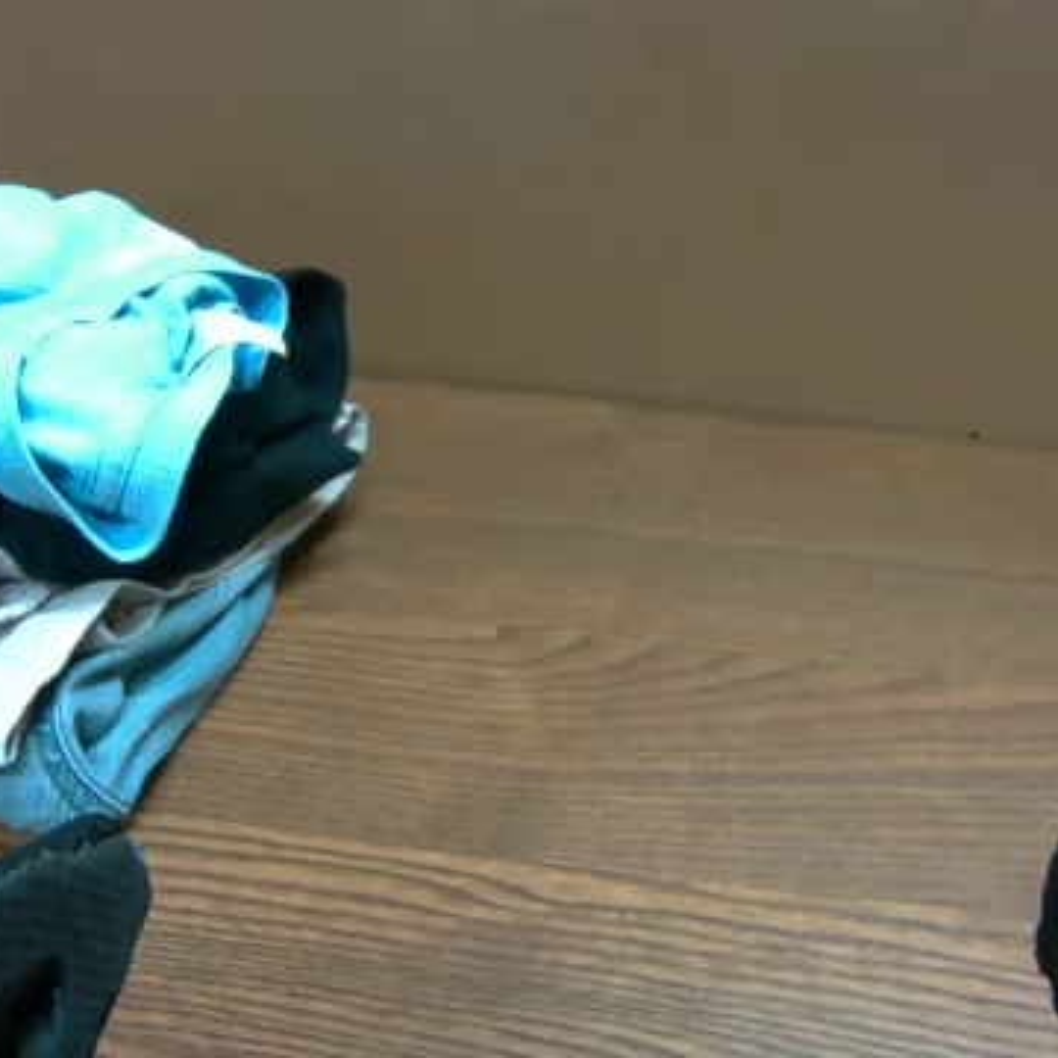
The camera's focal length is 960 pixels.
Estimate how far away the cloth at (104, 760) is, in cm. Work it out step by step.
Real size ≈ 4.5 cm
Endpoints: (60, 679), (130, 808)
Apparent size = √((130 - 60)² + (808 - 679)²) = 147 px
Distance = focal length · real size / apparent size = 960 · 4.5 / 147 = 29.4 cm
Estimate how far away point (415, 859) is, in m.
0.299
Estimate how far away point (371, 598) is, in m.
0.420
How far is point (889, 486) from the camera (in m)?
0.545
